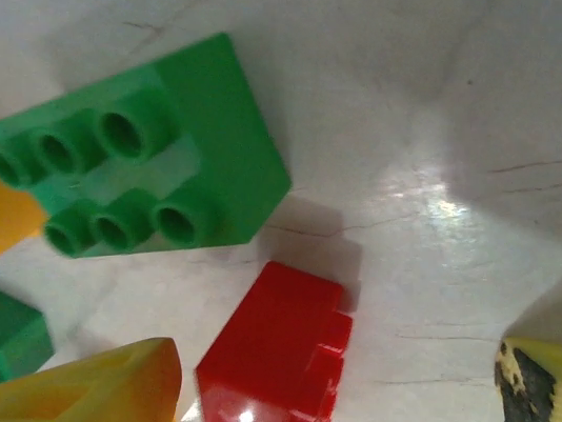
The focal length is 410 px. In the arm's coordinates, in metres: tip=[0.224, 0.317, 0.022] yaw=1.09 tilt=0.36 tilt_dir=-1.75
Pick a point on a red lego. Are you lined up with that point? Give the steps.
Red lego: pixel (275, 370)
Spot straight below the gripper: (337, 358)
Error right in the image ≈ -0.007 m
Error up in the image ≈ 0.012 m, after correcting for the viewing angle (in raw pixels, the point is below the landing spot)
Image right, in the arm's axes = (cos(yaw), sin(yaw)) = (cos(1.09), sin(1.09)) = (0.462, 0.887)
Image up, in the arm's axes = (-sin(yaw), cos(yaw)) = (-0.887, 0.462)
Move = error right × image right + error up × image up = -0.007 × (0.462, 0.887) + 0.012 × (-0.887, 0.462) = (-0.014, -0.001) m
Goal = tip + move = (0.224, 0.317) + (-0.014, -0.001) = (0.210, 0.316) m
Distance to move = √((-0.014)² + (-0.001)²) = 0.014 m
Lined up (within 0.02 m)? 0.014 < 0.02, so yes
